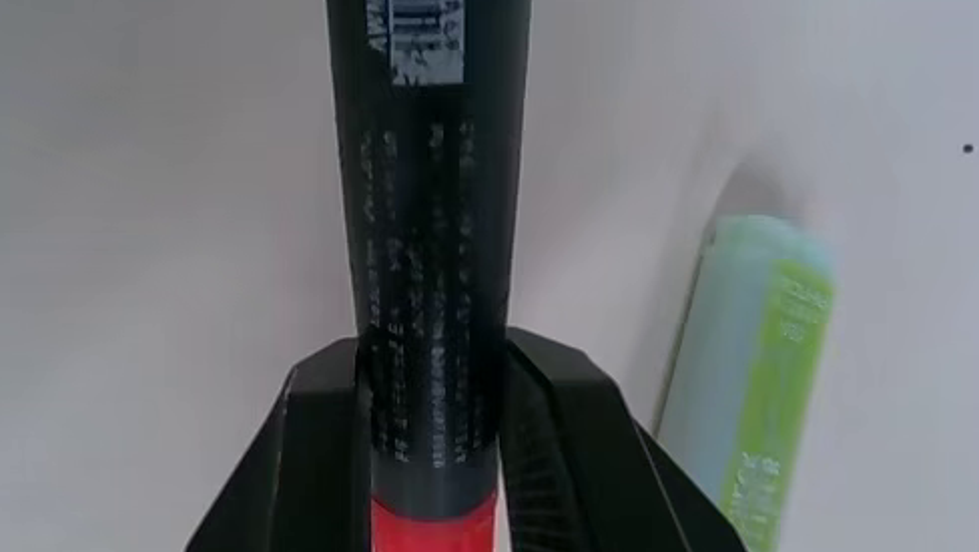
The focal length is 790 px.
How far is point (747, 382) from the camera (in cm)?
13.7
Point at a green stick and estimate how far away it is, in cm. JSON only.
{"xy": [751, 382], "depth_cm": 13.7}
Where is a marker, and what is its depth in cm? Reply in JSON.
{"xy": [426, 111], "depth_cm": 6.7}
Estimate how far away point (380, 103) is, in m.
0.068
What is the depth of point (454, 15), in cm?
6.4
